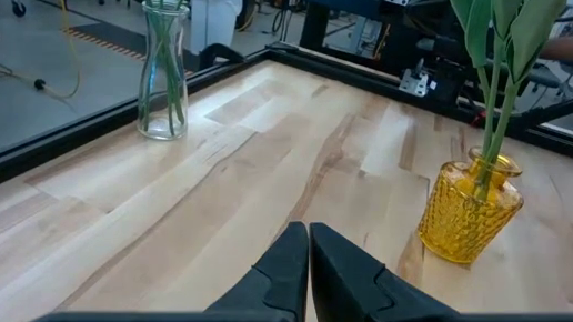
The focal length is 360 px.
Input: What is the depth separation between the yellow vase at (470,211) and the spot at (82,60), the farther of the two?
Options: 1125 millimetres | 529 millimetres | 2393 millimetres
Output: 2393 millimetres
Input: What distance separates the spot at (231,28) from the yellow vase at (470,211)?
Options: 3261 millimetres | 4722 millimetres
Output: 3261 millimetres
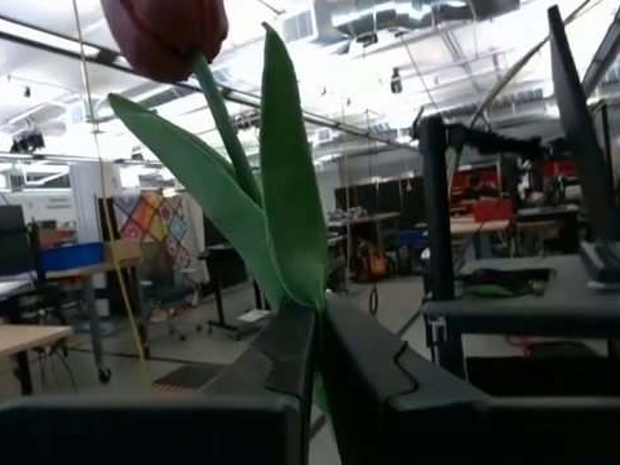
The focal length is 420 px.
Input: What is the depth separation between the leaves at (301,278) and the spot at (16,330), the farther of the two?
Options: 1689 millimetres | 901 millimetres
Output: 1689 millimetres
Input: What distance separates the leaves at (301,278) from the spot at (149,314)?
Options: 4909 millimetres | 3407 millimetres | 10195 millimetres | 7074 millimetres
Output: 4909 millimetres
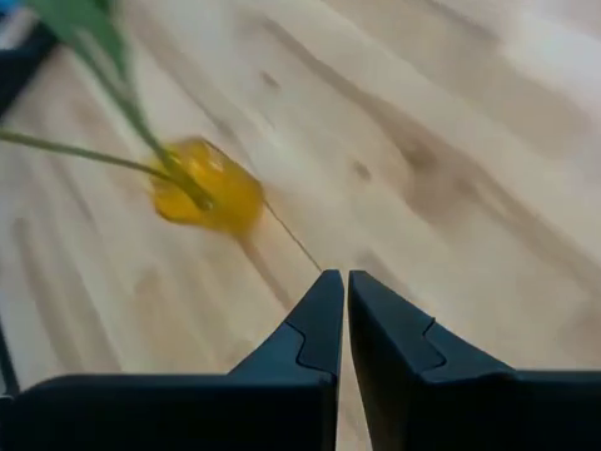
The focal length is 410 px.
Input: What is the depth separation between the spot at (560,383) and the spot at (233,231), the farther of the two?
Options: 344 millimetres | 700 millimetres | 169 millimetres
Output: 344 millimetres
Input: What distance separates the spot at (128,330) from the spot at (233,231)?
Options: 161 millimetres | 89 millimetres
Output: 161 millimetres
